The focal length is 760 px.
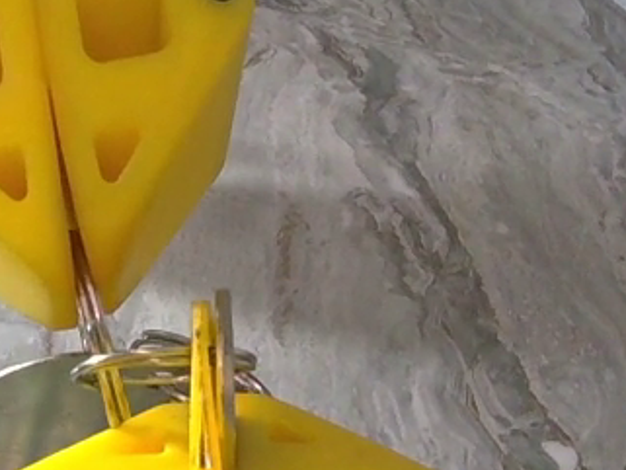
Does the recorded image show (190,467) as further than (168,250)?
No

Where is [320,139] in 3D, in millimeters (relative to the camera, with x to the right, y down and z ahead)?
(5, -77, 616)

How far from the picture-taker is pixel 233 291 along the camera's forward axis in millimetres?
485

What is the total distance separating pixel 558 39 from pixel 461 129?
0.754 ft

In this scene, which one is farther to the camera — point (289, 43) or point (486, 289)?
point (289, 43)

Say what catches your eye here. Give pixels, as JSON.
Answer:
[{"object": "key", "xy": [205, 371]}]

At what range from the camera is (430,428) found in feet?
1.47

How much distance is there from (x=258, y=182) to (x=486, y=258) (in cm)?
16.8

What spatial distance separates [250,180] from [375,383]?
182 mm

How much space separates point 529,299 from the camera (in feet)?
1.76

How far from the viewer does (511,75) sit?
74.4cm

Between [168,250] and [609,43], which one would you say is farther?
[609,43]

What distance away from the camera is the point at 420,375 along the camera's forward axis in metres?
0.47

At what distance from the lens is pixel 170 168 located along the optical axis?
0.268 ft

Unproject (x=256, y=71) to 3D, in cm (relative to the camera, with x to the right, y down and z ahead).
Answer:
(-5.0, -14.6, 67.0)

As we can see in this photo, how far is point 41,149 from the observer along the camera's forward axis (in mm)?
76

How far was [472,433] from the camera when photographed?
0.45 m

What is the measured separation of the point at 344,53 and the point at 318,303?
0.31 m
